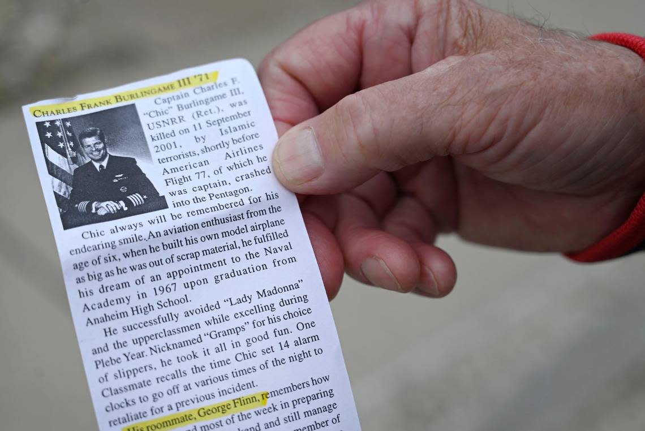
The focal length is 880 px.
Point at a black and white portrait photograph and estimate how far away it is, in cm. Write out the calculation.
Position in the image: (99, 166)
Edges: (67, 117), (132, 214)
Size in pixels = sqrt((132 - 67)^2 + (214 - 117)^2) = 117 px
True size ≈ 3.4 cm
Depth = focal length * true size / size in pixels = 880 * 3.4 / 117 = 25.6 cm
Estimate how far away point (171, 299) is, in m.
0.247
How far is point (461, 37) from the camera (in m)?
0.286
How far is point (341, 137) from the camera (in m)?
0.262
